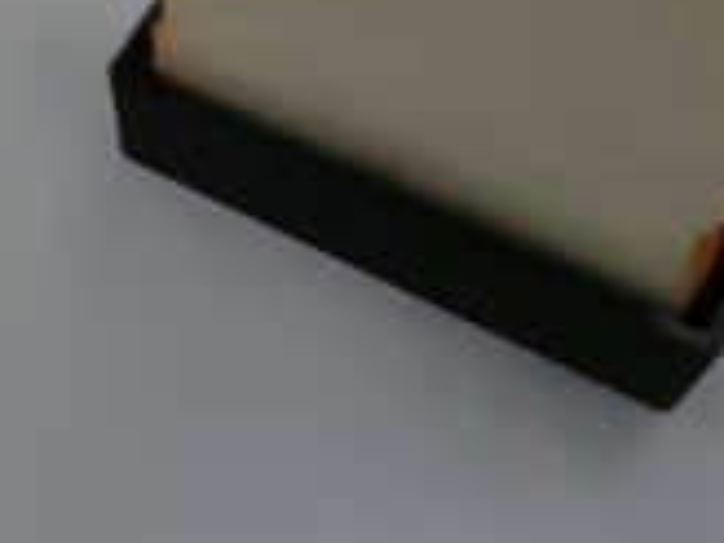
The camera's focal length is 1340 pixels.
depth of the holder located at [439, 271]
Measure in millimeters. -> 362
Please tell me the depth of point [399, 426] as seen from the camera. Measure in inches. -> 14.1
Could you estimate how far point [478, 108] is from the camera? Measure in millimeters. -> 327
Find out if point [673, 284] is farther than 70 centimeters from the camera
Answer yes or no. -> no
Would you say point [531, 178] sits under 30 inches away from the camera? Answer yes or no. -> yes
